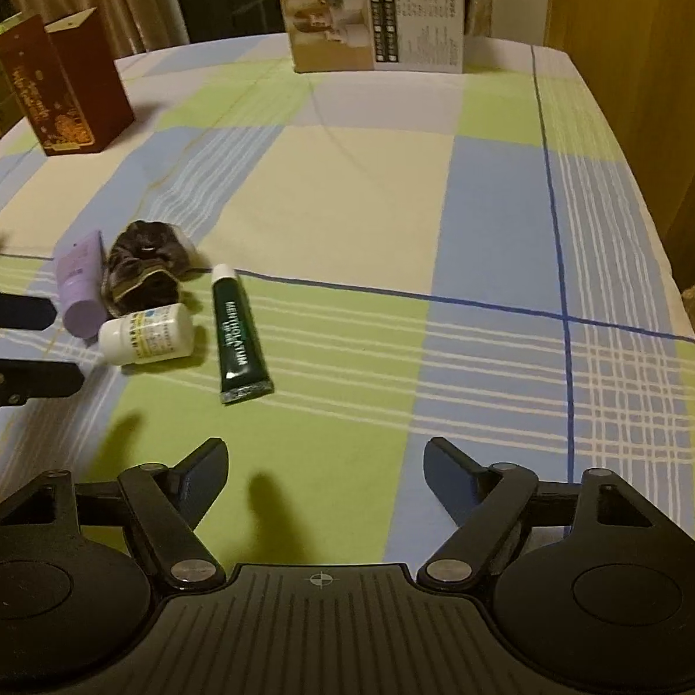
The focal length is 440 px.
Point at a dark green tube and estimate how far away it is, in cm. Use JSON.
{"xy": [238, 340], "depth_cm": 21.9}
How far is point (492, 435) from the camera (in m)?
0.181
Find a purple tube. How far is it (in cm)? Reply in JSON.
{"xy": [80, 287], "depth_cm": 23.5}
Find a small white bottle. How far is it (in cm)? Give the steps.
Pixel: (147, 334)
Edges: (141, 311), (151, 364)
Apparent size = √((151 − 141)² + (364 − 311)²) = 54 px
Actual size ≈ 2.8 cm
Depth = focal length × actual size ÷ apparent size = 440 × 2.8 ÷ 54 = 22.8 cm
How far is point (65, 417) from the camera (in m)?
0.217
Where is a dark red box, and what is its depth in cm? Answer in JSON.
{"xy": [66, 89], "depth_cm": 32.4}
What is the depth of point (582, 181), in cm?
26.8
